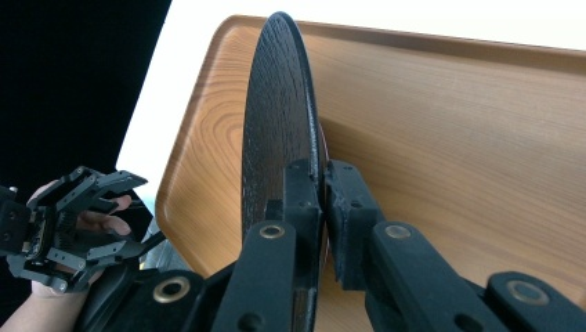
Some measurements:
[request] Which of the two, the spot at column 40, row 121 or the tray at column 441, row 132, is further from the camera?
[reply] the spot at column 40, row 121
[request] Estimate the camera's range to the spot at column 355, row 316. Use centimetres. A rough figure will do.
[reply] approx. 20 cm
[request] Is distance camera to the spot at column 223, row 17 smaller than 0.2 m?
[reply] no
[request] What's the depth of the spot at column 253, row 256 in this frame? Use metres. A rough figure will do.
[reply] approx. 0.06 m
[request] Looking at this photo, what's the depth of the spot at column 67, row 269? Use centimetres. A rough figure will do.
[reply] approx. 27 cm
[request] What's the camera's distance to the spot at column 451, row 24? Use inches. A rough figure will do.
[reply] approx. 8 in
